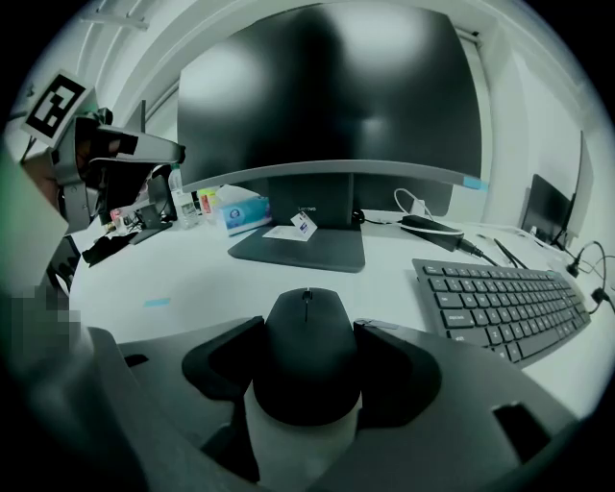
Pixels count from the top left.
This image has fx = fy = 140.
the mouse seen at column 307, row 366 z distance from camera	6.6 cm
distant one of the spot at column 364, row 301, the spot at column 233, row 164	The spot at column 233, row 164
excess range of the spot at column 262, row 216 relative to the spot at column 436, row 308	23.7 cm
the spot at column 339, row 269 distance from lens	17.0 cm
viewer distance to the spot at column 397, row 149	13.8 cm
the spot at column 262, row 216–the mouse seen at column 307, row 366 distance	31.2 cm
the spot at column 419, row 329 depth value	9.6 cm
